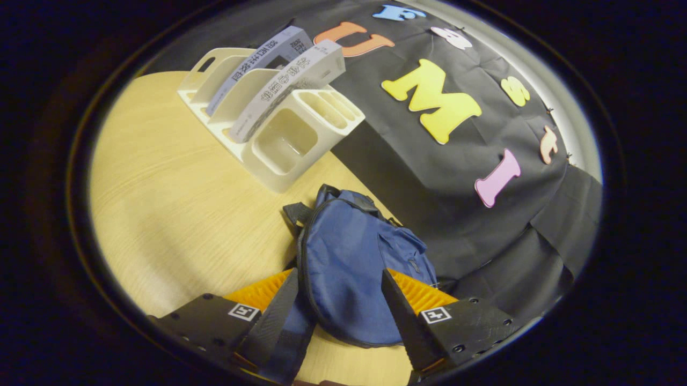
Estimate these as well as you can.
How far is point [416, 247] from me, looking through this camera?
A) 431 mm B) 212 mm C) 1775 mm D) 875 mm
A
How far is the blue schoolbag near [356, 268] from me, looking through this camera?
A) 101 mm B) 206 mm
B
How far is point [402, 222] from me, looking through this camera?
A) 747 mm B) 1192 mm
A
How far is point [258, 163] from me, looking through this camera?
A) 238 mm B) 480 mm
A
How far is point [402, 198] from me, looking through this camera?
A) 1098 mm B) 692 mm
B
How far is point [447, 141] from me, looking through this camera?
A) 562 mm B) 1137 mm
A
